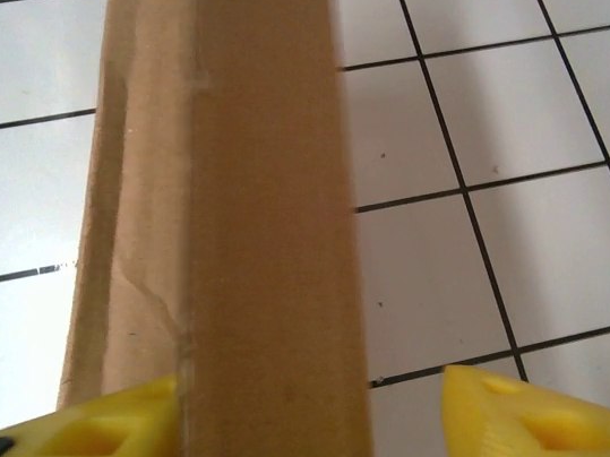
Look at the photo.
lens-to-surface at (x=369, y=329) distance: 252 millimetres
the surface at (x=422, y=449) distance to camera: 234 millimetres
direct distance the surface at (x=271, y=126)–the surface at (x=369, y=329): 174 millimetres
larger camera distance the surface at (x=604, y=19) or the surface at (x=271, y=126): the surface at (x=604, y=19)
